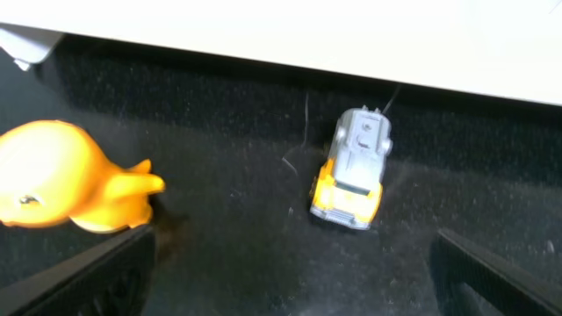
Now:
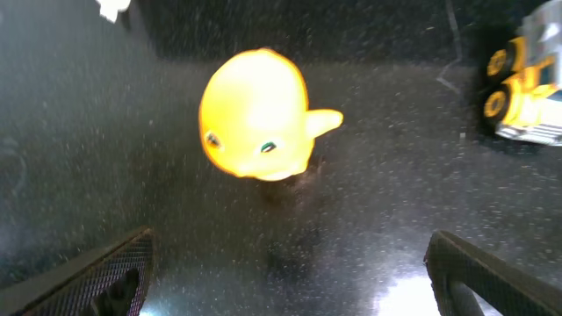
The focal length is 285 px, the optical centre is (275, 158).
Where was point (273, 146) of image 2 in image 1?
[30, 199]
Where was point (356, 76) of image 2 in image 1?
[216, 148]
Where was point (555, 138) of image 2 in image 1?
[349, 221]
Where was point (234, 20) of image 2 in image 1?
[127, 86]
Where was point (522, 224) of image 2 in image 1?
[321, 297]
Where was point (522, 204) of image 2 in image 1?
[326, 279]
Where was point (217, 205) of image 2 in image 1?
[49, 253]
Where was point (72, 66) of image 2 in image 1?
out of view
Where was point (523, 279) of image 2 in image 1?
on the gripper
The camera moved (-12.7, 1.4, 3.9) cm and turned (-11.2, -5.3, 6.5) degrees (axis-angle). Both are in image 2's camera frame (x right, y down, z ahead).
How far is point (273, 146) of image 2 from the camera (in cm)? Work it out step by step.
Same point in image 1: (30, 199)
Lens distortion: small
With the camera's turn undone = (30, 199) rotated by (11.2, 5.3, -6.5) degrees = (79, 166)
Parallax in x = 79 - 273 = -194 px
Pixels from centre = 79 - 275 = -196 px
Depth = (focal length × move right - pixels from centre × move ahead) / parallax = (285 × (-12.7) - (-196) × 3.9) / (-194) = (-3619.5 - (-764.4)) / (-194) = -2855.1 / (-194) = 14.7 cm
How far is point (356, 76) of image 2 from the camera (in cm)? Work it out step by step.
Same point in image 1: (216, 148)
Lens distortion: small
With the camera's turn undone = (216, 148) rotated by (11.2, 5.3, -6.5) degrees = (238, 97)
Parallax in x = 238 - 356 = -118 px
Pixels from centre = 238 - 275 = -37 px
Depth = (focal length × move right - pixels from centre × move ahead) / parallax = (285 × (-12.7) - (-37) × 3.9) / (-118) = (-3619.5 - (-144.3)) / (-118) = -3475.2 / (-118) = 29.5 cm
